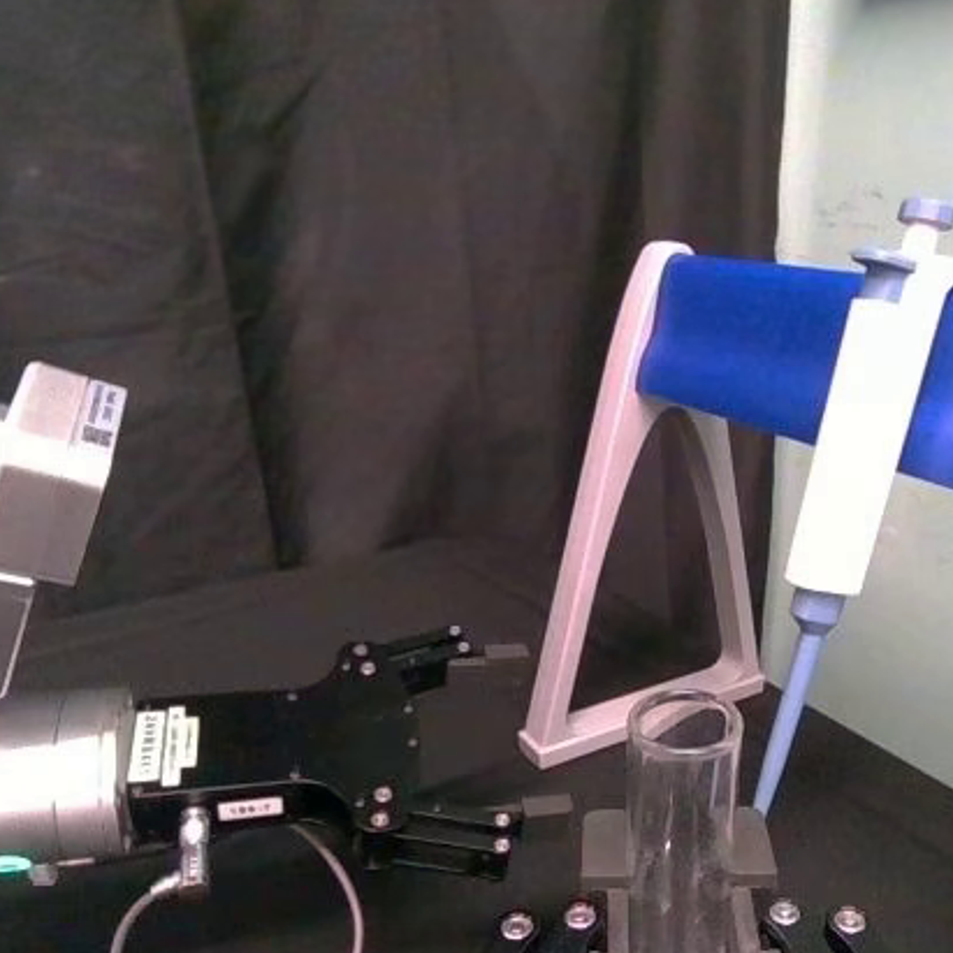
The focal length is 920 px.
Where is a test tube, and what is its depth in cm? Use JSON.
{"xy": [694, 898], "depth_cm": 14.0}
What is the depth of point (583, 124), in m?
0.748
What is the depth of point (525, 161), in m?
0.734
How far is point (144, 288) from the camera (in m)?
0.615
